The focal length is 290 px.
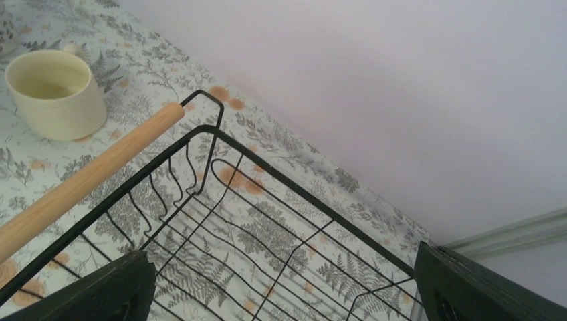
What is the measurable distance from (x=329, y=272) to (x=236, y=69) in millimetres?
399

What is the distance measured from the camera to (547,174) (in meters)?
0.381

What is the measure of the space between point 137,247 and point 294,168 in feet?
0.932

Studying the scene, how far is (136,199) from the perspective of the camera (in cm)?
41.4

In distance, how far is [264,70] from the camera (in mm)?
512

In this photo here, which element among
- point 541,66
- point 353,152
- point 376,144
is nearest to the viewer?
point 541,66

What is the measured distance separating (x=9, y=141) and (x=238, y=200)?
0.327 meters

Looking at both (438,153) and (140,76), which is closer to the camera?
(438,153)

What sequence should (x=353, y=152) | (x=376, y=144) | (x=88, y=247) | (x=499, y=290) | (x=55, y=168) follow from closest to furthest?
(x=499, y=290)
(x=88, y=247)
(x=55, y=168)
(x=376, y=144)
(x=353, y=152)

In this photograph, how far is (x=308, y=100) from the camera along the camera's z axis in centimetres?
50.8

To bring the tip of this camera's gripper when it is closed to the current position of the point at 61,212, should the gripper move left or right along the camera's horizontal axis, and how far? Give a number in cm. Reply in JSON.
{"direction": "left", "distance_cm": 16.6}

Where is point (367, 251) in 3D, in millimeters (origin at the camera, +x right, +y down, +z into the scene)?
(144, 154, 500)

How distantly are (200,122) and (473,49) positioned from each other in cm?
41.8

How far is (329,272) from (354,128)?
24.3cm

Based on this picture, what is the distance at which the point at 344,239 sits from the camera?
0.497 metres

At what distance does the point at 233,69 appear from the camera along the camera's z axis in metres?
0.547

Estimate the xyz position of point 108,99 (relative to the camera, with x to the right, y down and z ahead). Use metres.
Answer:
(-0.293, -0.106, 0.474)

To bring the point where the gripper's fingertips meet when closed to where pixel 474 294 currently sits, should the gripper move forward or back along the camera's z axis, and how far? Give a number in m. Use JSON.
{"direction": "back", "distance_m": 0.025}

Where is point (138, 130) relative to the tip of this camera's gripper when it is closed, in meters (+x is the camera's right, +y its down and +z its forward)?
(-0.131, -0.062, 0.157)

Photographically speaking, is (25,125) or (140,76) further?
(140,76)

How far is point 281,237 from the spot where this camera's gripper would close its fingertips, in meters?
0.375

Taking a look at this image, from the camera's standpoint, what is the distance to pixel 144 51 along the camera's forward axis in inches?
21.56

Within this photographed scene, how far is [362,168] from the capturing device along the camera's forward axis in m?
0.549

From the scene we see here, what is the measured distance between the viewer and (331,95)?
0.477 metres

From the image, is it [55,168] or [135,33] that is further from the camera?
[135,33]

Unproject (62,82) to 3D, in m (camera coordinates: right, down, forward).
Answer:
(-0.337, -0.122, 0.431)

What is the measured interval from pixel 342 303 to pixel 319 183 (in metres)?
0.205
